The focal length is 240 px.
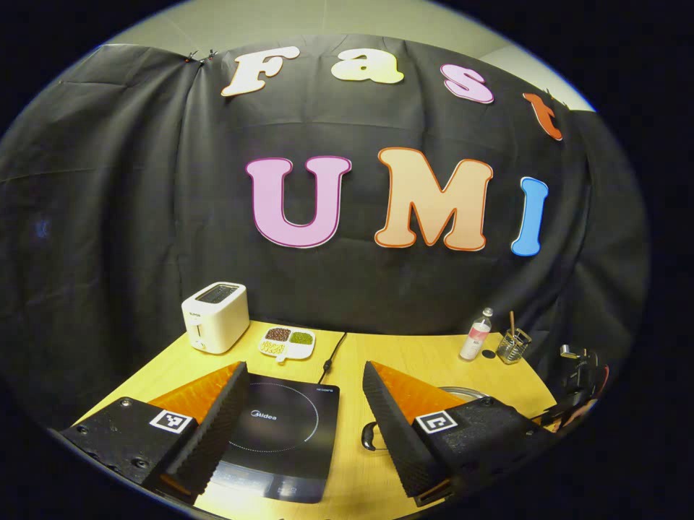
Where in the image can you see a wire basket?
(513, 345)

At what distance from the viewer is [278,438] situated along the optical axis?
0.275 m

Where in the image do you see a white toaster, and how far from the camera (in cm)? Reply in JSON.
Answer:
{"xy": [215, 316], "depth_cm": 50.3}

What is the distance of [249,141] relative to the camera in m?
0.596

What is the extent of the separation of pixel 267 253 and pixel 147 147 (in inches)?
24.33

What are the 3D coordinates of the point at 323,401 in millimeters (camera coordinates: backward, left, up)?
(-395, 34, -332)

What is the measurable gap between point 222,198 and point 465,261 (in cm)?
80.8

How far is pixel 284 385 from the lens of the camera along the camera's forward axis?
0.423 metres

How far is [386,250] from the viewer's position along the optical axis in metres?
0.672

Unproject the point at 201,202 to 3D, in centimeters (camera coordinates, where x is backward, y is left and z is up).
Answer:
(-63.9, 47.8, 22.6)

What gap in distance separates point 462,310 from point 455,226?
33.2 cm

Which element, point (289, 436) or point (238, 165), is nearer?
point (289, 436)

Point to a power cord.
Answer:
(327, 365)

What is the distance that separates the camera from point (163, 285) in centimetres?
61.4

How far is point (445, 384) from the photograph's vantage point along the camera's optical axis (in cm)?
51.1

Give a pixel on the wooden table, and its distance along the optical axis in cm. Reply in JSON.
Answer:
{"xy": [422, 354], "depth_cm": 66.1}

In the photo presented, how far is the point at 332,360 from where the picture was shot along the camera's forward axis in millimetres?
609

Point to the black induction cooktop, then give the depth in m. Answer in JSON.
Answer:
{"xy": [285, 433], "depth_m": 0.289}

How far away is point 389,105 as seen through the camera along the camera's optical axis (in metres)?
0.540

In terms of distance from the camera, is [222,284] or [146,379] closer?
[146,379]

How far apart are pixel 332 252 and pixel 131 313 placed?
0.741 meters

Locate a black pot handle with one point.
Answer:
(369, 435)

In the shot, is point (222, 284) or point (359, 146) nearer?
point (359, 146)
